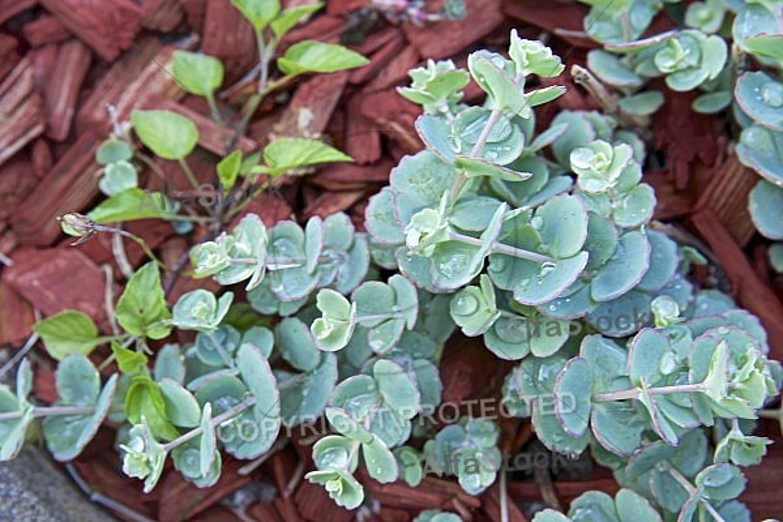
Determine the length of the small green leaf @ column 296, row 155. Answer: 31 mm
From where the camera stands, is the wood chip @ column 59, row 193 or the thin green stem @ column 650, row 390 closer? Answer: the thin green stem
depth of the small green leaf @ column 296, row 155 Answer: 423 mm
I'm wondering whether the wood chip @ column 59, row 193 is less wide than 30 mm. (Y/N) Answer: Y
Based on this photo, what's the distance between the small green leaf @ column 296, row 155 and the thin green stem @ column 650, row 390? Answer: 135 mm
